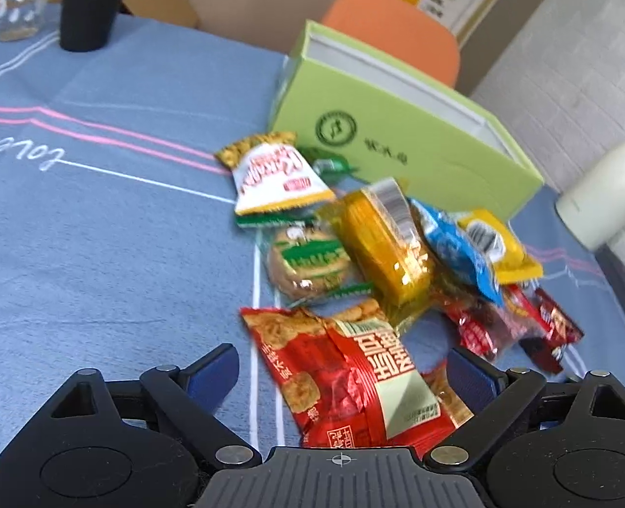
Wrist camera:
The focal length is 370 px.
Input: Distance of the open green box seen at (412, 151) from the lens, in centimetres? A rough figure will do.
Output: It's 32 centimetres away.
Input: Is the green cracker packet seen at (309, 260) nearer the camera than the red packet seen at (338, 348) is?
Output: No
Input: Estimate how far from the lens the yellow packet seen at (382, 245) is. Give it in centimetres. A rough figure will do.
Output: 22 centimetres from the camera.
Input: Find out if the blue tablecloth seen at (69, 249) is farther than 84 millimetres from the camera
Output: Yes
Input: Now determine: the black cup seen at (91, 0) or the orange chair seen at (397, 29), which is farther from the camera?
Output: That's the orange chair.
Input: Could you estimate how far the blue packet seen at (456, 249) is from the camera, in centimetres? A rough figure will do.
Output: Around 21 centimetres.
